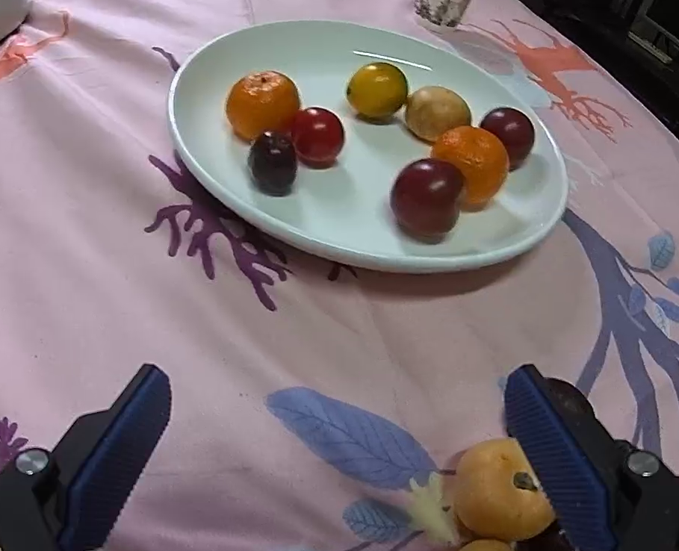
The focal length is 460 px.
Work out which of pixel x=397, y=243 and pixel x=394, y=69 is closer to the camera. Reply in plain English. That would be pixel x=397, y=243.
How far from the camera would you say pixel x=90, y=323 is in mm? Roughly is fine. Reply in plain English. I'd say 183 millimetres.
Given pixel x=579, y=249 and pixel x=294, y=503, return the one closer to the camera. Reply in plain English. Looks like pixel x=294, y=503.
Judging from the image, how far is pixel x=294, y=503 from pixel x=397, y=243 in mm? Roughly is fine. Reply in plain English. Approximately 138 millimetres.
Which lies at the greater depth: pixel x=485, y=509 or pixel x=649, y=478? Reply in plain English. pixel x=485, y=509
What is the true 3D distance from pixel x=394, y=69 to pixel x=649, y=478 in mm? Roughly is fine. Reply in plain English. My estimate is 281 millimetres.
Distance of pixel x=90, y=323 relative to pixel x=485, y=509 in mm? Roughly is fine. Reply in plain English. Around 179 millimetres.
